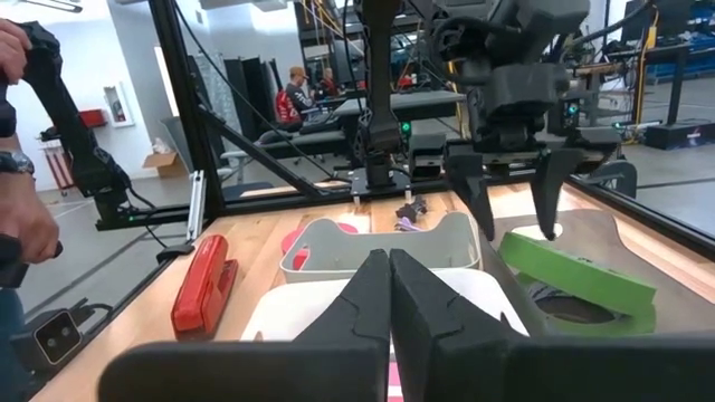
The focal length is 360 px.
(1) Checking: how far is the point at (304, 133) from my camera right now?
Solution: about 1.35 m
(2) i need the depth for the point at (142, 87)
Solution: about 4.59 m
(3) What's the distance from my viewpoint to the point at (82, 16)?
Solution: about 4.15 m
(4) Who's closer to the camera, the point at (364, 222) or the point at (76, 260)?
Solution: the point at (364, 222)
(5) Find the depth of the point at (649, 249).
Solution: about 0.43 m
